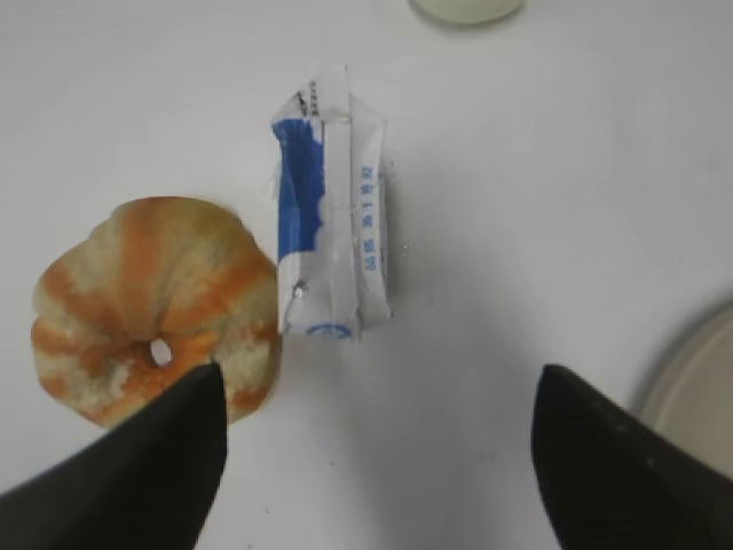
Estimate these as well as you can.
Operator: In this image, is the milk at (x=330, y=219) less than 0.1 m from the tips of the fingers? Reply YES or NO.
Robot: YES
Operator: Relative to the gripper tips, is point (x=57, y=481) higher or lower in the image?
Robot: lower
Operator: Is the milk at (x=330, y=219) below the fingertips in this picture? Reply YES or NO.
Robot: NO
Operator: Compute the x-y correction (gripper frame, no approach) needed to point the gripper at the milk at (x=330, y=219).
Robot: left: 0.013 m, up: 0.026 m
